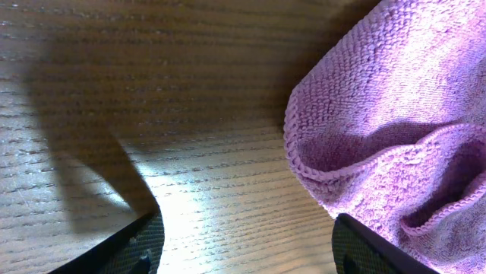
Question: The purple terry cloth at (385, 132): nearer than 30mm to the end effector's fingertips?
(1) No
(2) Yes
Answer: 1

